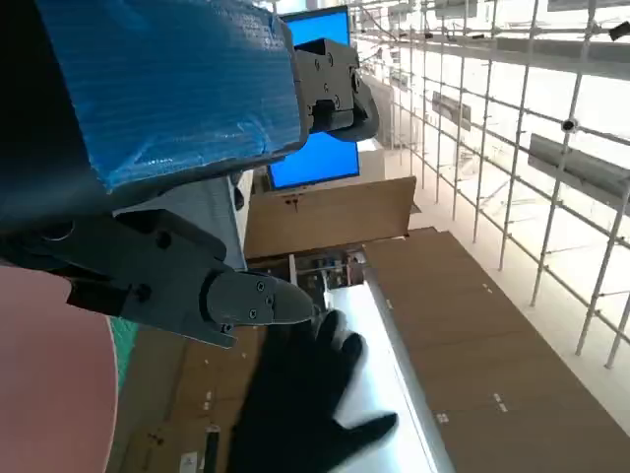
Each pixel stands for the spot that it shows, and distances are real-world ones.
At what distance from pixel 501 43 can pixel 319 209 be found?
2.07m

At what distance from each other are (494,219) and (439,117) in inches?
58.64

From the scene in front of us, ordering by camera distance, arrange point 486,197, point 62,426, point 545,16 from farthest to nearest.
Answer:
point 486,197, point 545,16, point 62,426

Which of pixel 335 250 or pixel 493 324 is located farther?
pixel 335 250

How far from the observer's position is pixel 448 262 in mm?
3125

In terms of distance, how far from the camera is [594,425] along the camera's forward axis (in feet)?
6.24

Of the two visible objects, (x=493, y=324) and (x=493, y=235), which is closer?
(x=493, y=324)

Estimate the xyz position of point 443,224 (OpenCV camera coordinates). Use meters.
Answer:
(1.403, -0.159, 4.170)

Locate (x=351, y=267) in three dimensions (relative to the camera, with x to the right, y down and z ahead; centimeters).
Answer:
(32.5, 24.3, 328.7)

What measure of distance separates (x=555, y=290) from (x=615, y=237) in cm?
67.4

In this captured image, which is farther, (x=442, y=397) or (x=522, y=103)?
(x=522, y=103)

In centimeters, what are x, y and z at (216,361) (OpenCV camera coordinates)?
(-62.4, 78.2, 246.6)

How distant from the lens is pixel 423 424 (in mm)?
2088

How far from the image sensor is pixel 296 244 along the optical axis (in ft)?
11.23

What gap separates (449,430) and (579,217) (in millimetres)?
1882

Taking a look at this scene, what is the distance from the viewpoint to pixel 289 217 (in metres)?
3.36

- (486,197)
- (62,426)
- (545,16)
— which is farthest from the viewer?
(486,197)

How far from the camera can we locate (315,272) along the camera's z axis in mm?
3249

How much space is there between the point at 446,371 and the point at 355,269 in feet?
4.08

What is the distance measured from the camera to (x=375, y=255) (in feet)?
10.77

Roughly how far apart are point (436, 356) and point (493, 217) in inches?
79.77

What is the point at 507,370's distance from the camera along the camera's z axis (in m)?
2.21

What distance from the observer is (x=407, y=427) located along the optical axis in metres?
2.18
